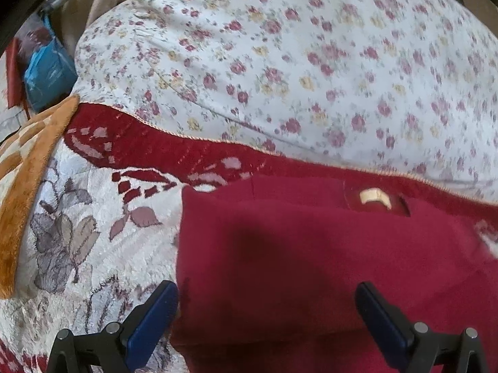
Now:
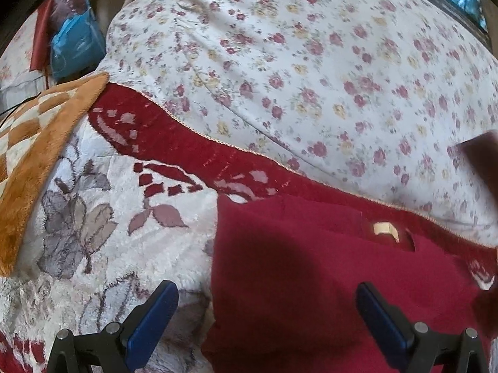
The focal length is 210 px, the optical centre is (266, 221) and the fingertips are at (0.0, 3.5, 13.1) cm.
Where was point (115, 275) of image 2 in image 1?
[99, 280]
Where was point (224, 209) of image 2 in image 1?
[188, 199]
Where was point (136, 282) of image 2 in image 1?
[116, 284]
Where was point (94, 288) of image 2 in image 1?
[82, 295]
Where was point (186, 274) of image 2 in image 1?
[156, 269]
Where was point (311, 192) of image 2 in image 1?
[288, 170]
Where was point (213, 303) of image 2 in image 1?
[180, 295]
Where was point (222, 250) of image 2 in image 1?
[184, 240]
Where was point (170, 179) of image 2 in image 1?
[146, 182]
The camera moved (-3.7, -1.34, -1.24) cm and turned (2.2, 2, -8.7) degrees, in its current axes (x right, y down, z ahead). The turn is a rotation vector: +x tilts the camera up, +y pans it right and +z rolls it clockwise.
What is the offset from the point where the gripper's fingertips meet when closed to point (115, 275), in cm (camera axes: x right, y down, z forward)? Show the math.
Same point in image 1: (99, 280)
Lens distortion: too large to triangulate
Depth ≈ 16.3 cm
Right of the camera ≈ -15.0 cm
Down from the camera ≈ 5.4 cm
From the fingertips = (right, down, depth) - fingertips = (-15.0, 5.4, 16.3) - (0.0, 3.5, 13.1) = (-15.0, 1.9, 3.2) cm
Would closing now pinch that exact spot? no
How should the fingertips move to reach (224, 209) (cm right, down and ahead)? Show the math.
Same point in image 1: (188, 199)
Lens distortion: too large to triangulate
Depth ≈ 19.1 cm
Right of the camera = (x - centre x) · depth / focal length = (224 - 266) · 19.1 / 210 = -3.8 cm
Down from the camera = (y - centre y) · depth / focal length = (209 - 221) · 19.1 / 210 = -1.1 cm
From the fingertips = (right, down, depth) - fingertips = (-3.8, -1.1, 19.1) - (0.0, 3.5, 13.1) = (-3.8, -4.6, 6.0) cm
Would closing now pinch that exact spot? no
